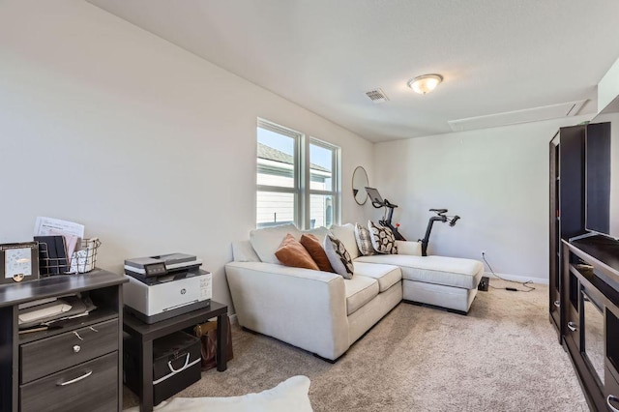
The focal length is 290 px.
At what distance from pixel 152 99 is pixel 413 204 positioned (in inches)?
171

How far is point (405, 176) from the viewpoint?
5.25m

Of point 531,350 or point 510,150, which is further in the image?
point 510,150

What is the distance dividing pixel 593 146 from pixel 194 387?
3.12m

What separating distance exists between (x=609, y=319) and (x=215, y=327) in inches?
88.4

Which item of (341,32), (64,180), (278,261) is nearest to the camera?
(64,180)

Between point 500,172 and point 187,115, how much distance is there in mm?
4426

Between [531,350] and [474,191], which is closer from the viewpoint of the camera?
[531,350]

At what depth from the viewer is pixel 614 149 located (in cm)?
179

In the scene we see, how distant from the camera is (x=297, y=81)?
289 centimetres

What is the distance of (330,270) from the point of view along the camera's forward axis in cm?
271

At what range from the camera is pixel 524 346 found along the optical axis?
230cm

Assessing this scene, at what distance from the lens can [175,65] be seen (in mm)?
2273

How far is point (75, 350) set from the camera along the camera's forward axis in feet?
4.28

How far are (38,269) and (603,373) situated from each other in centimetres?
294

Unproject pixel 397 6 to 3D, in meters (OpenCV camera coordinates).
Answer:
(0.55, -1.25, 1.80)

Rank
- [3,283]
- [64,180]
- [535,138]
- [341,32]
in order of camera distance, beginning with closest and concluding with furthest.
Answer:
[3,283], [64,180], [341,32], [535,138]

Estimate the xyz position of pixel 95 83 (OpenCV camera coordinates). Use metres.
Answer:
(-1.38, -0.79, 1.85)

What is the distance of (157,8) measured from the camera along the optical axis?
6.07 ft

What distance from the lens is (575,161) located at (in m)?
2.20

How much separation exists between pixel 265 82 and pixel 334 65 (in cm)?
77

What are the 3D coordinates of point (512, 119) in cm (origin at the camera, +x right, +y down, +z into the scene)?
(283, -121, 401)

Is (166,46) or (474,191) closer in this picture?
(166,46)
